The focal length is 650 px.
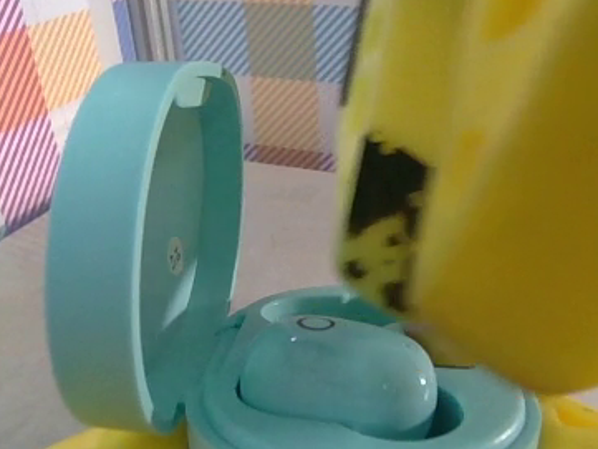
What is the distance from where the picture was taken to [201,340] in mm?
85

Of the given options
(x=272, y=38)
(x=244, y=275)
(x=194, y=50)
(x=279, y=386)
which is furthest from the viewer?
(x=194, y=50)

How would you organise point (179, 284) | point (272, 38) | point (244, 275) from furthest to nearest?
1. point (272, 38)
2. point (244, 275)
3. point (179, 284)

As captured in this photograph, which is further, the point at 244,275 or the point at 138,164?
the point at 244,275

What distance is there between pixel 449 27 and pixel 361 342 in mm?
45

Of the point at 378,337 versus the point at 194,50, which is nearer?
the point at 378,337

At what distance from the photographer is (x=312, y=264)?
0.546 meters

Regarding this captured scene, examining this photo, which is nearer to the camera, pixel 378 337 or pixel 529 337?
pixel 529 337

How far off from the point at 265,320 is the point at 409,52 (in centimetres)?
4.1

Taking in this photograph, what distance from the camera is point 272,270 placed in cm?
54.3

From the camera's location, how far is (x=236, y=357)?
0.252 ft

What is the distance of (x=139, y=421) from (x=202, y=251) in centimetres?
3.7

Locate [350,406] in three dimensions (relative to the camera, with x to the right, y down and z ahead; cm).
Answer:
(0.5, 1.8, 6.4)

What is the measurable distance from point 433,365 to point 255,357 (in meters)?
0.021

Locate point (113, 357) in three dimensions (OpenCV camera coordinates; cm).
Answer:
(-1.6, 1.1, 5.7)

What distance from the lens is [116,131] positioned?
0.185 ft

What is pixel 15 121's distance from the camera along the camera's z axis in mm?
657

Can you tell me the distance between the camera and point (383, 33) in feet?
0.288

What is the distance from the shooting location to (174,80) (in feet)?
0.207

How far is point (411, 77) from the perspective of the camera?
0.086 metres

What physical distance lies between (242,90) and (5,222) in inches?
11.94

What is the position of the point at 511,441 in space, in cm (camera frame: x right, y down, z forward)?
(2.0, 2.1, 6.2)

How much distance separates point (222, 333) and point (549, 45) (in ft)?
0.201
